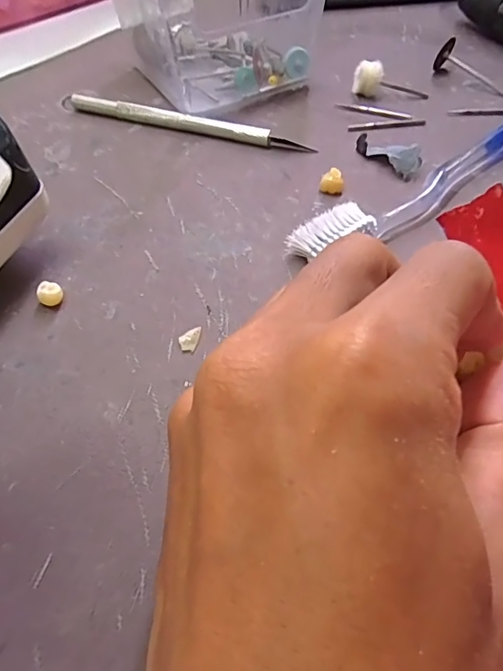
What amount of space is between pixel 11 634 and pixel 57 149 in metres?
0.222

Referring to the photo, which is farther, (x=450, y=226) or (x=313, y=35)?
(x=313, y=35)

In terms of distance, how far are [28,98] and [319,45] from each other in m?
0.186

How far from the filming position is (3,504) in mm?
138

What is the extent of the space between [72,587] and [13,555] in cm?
2.0

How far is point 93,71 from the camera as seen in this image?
0.985 feet

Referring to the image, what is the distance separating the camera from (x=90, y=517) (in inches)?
5.35

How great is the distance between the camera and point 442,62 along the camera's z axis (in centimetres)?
28.7

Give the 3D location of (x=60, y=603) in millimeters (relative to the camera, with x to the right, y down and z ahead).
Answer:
(-51, 71, 122)

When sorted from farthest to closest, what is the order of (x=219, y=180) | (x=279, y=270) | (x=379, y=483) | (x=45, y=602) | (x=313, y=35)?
(x=313, y=35)
(x=219, y=180)
(x=279, y=270)
(x=45, y=602)
(x=379, y=483)

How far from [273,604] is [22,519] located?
3.92 inches

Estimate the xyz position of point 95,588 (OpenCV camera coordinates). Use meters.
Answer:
(-0.042, 0.069, 0.124)

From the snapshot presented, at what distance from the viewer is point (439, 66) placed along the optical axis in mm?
289

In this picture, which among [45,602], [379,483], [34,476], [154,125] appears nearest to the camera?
[379,483]

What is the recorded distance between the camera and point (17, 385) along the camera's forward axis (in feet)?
0.537

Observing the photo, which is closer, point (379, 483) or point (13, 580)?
point (379, 483)

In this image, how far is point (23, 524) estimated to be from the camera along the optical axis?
13.5 centimetres

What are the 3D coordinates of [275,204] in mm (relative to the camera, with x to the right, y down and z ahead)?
(12, -61, 220)

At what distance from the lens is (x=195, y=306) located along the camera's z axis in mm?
183

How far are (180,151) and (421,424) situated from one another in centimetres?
21.8

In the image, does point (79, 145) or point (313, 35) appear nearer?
point (79, 145)

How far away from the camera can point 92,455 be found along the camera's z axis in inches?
5.79
